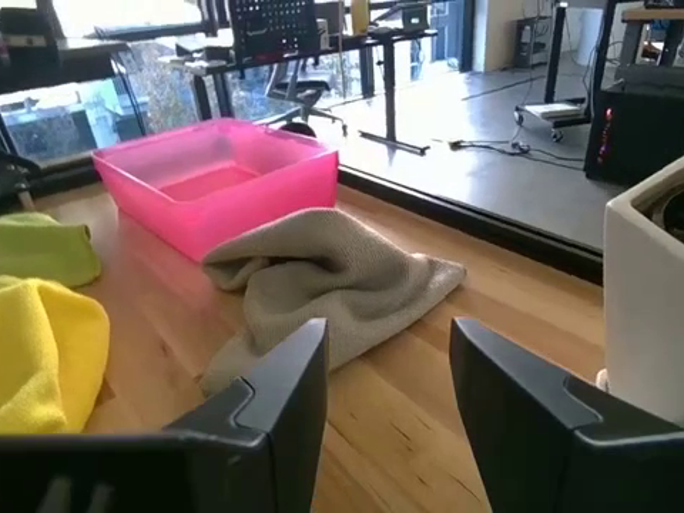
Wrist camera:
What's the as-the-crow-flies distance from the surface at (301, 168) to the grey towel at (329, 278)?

16 centimetres

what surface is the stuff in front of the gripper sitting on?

It's sitting on a light brown wooden tabletop.

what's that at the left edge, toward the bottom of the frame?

a crumpled yellow cloth

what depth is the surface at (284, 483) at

6 centimetres

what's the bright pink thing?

It's an open, translucent plastic bin.

